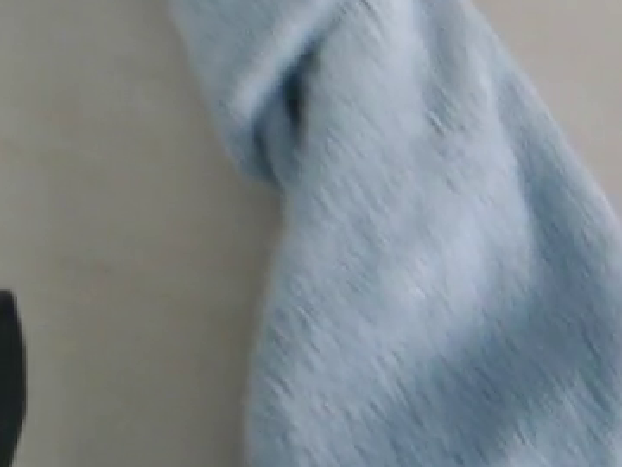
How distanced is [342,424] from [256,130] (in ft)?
0.30

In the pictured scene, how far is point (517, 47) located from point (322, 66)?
8.3cm

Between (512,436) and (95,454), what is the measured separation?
14.1 centimetres

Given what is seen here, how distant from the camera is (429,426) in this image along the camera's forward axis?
25.8 cm

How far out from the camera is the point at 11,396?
12.1 cm

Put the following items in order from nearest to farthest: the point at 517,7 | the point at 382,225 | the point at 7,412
1. the point at 7,412
2. the point at 382,225
3. the point at 517,7

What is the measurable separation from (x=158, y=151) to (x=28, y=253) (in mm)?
55

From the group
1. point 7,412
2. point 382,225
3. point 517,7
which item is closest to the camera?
point 7,412

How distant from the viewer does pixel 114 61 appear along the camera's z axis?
304 millimetres

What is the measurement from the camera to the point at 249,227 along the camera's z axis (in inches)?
12.03

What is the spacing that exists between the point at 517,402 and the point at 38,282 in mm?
165

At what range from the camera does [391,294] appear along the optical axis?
10.05 inches

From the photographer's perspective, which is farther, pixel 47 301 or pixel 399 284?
pixel 47 301

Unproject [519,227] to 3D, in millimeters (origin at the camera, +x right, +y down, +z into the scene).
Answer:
(65, -2, 264)

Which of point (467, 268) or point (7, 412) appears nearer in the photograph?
point (7, 412)

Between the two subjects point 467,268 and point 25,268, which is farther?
point 25,268

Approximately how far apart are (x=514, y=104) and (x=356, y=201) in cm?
6.6

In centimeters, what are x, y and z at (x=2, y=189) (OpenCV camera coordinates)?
(-10.6, -1.6, 30.6)

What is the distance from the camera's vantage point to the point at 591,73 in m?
0.30

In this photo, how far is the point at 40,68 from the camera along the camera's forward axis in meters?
0.30

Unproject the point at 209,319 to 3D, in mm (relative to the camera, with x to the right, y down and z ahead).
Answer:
(-35, 29, 307)

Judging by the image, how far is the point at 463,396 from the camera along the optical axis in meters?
0.26

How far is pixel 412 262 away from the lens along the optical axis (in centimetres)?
25.7
